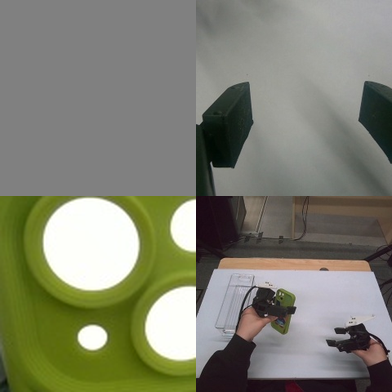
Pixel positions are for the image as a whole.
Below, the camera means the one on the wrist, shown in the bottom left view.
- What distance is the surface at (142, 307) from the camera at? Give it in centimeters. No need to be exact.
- 5cm, roughly.
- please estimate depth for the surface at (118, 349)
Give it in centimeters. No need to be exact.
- 6cm.
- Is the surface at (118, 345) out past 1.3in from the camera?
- yes
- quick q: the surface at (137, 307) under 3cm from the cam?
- no
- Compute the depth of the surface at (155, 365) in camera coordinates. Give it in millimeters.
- That's 57mm.
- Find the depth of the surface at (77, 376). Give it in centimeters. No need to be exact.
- About 6cm.
